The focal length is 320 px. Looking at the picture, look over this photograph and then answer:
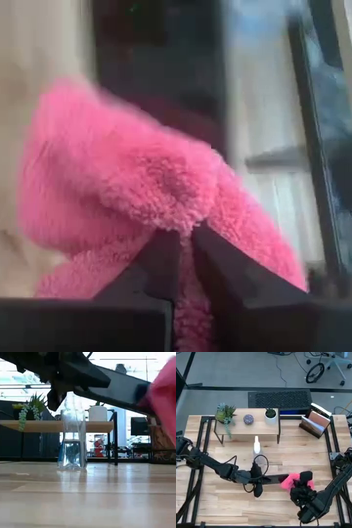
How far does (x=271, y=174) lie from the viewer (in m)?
0.48

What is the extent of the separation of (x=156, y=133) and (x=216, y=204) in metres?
0.03

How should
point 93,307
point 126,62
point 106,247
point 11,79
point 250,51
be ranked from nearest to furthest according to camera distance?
point 93,307, point 106,247, point 11,79, point 126,62, point 250,51

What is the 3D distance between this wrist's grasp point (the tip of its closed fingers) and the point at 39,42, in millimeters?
227

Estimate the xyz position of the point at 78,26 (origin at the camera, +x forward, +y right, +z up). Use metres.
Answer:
(0.285, -0.090, 0.138)

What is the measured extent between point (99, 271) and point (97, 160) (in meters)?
0.03

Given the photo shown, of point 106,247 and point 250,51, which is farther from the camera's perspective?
point 250,51

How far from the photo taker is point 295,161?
53.5 centimetres

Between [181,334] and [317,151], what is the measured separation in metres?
0.57

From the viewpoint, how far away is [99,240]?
0.09 metres

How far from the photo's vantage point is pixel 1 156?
219mm

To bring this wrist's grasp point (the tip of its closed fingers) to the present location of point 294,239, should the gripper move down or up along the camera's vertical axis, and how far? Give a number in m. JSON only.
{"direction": "down", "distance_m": 0.077}

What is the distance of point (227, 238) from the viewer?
0.301 feet

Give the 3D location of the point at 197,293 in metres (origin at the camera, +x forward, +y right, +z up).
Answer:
(0.082, 0.006, -0.031)

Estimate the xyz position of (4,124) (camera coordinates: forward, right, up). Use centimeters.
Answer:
(22.5, -12.8, 3.8)

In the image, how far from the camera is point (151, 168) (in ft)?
0.30

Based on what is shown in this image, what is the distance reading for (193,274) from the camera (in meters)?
0.09

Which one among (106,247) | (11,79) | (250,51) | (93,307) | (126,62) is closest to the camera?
(93,307)

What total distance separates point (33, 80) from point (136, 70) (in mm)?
110

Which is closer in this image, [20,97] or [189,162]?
[189,162]

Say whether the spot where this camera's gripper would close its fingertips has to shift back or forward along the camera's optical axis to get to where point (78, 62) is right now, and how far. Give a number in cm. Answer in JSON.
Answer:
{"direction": "forward", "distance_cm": 16.9}

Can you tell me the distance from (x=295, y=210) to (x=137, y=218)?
0.47 metres

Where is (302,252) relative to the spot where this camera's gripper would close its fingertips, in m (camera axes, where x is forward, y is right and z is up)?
(0.394, 0.193, -0.100)

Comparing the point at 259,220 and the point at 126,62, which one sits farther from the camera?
the point at 126,62

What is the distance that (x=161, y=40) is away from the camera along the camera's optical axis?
35.1 cm

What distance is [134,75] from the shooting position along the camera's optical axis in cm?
31.9

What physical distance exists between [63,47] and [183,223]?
0.798 feet
